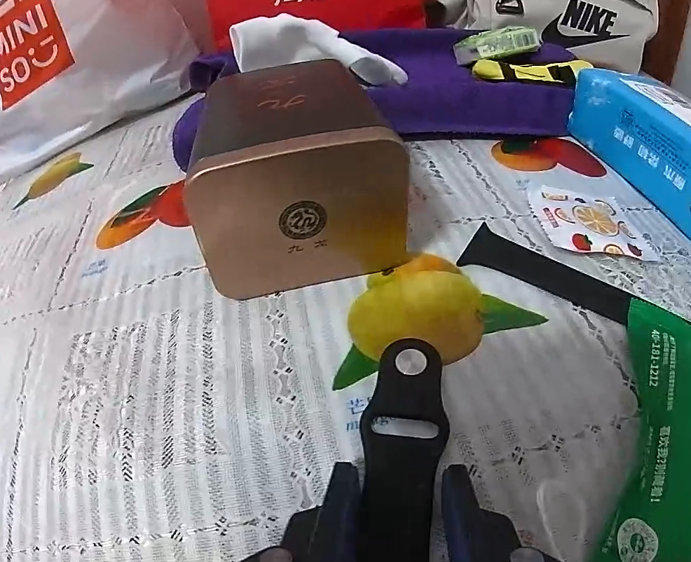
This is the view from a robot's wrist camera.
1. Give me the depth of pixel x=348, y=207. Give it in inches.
approx. 6.3 inches
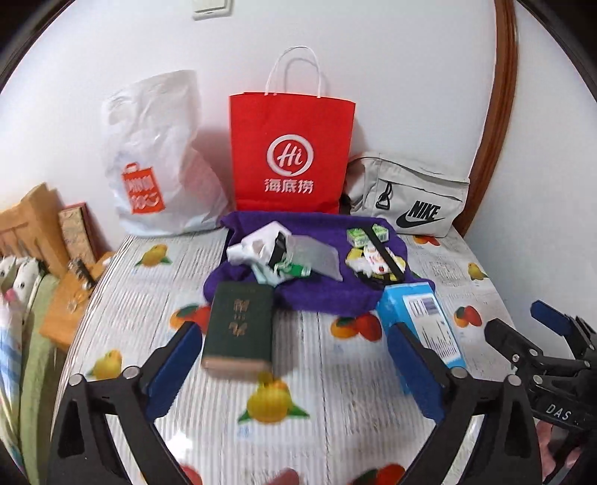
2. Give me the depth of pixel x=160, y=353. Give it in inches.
approx. 3.0 inches
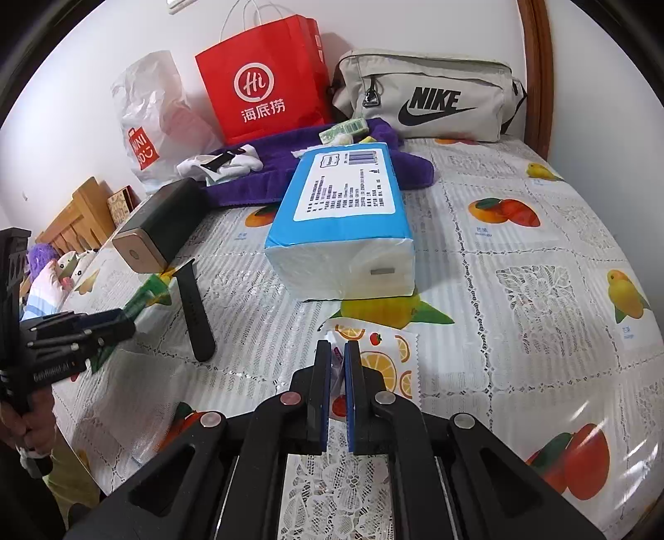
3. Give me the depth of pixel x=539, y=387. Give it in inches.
approx. 4.2 inches
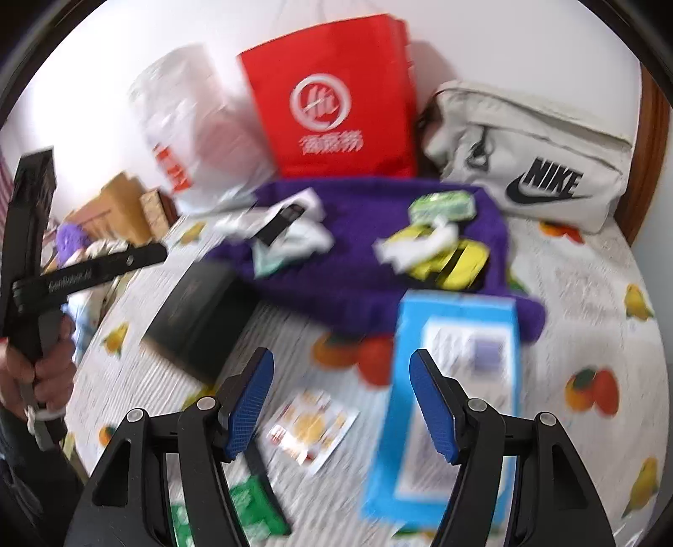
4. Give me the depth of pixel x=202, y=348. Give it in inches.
approx. 8.3 inches
